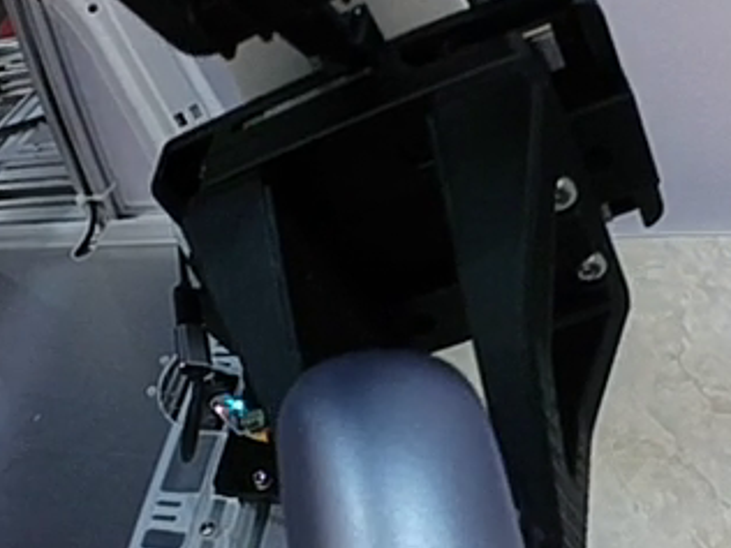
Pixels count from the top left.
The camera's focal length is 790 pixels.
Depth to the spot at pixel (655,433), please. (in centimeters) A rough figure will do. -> It's roughly 47 centimeters from the lens.
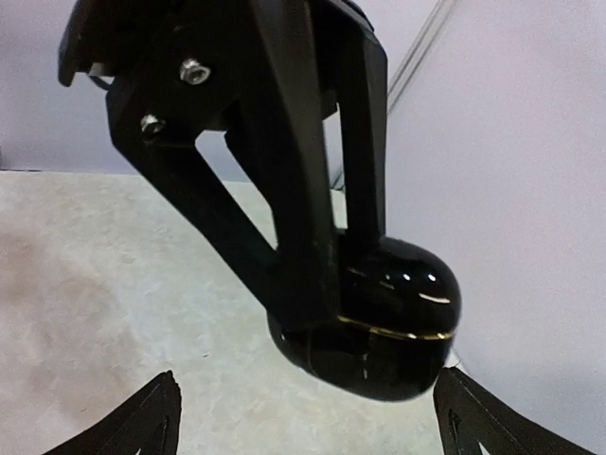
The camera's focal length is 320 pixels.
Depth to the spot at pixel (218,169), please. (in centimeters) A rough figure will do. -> It's roughly 60 centimeters from the lens.
